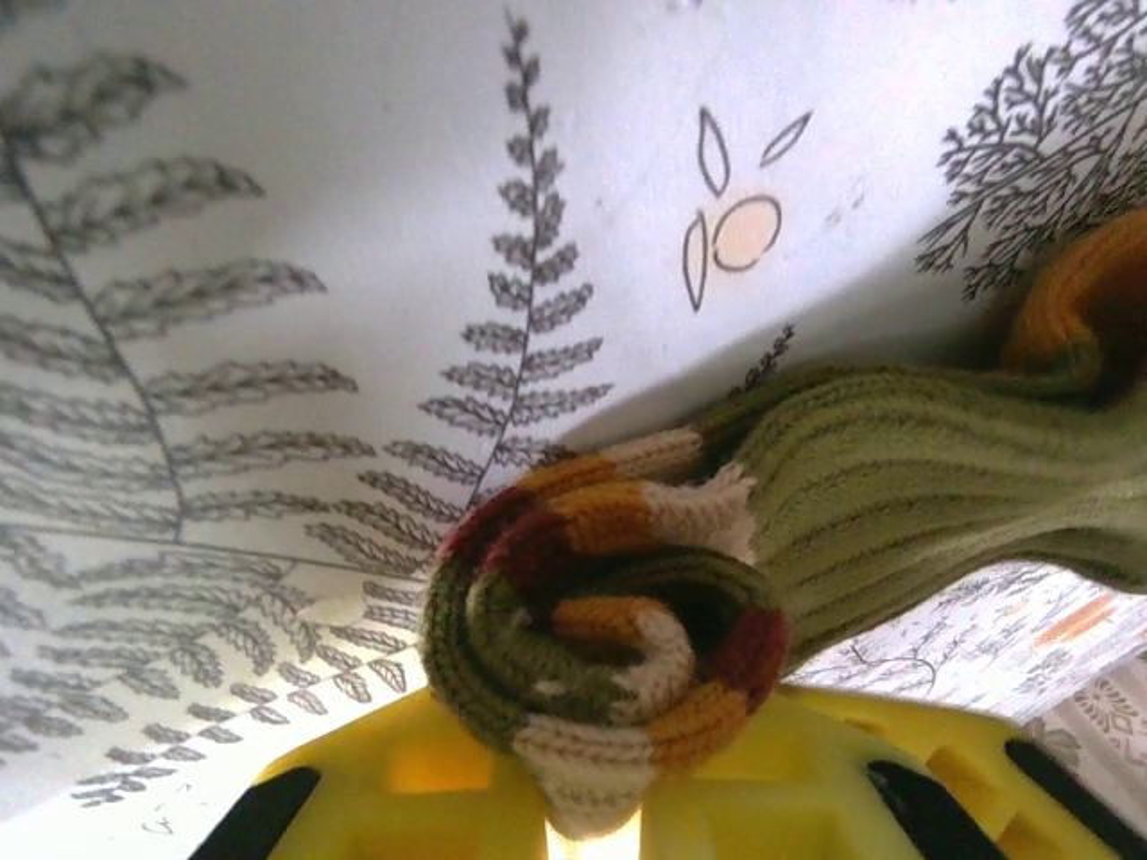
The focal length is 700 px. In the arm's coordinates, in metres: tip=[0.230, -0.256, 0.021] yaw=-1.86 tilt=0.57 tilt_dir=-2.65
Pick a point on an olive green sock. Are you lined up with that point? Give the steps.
Olive green sock: at (932, 475)
Spot straight below the gripper: (561, 619)
Error right in the picture ≈ 0.045 m
Error up in the picture ≈ 0.026 m
Picture right, in the arm's axes = (cos(yaw), sin(yaw)) = (cos(-1.86), sin(-1.86)) = (-0.285, -0.958)
Picture up, in the arm's axes = (-sin(yaw), cos(yaw)) = (0.958, -0.285)
Move = error right · picture right + error up · picture up = 0.045 · (-0.285, -0.958) + 0.026 · (0.958, -0.285) = (0.012, -0.051) m
Goal = tip + move = (0.230, -0.256) + (0.012, -0.051) = (0.242, -0.307) m
Distance to move = √(0.012² + (-0.051)²) = 0.052 m
Lined up (within 0.02 m)? 0.052 ≥ 0.02, so no
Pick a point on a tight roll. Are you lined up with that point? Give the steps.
Tight roll: at (599, 627)
Spot straight below the gripper: (561, 619)
Error right in the picture ≈ -0.001 m
Error up in the picture ≈ 0.028 m
Picture right, in the arm's axes = (cos(yaw), sin(yaw)) = (cos(-1.86), sin(-1.86)) = (-0.285, -0.958)
Picture up, in the arm's axes = (-sin(yaw), cos(yaw)) = (0.958, -0.285)
Move = error right · picture right + error up · picture up = -0.001 · (-0.285, -0.958) + 0.028 · (0.958, -0.285) = (0.027, -0.007) m
Goal = tip + move = (0.230, -0.256) + (0.027, -0.007) = (0.257, -0.263) m
Distance to move = √(0.027² + (-0.007)²) = 0.028 m
Lined up (within 0.02 m)? 0.028 ≥ 0.02, so no
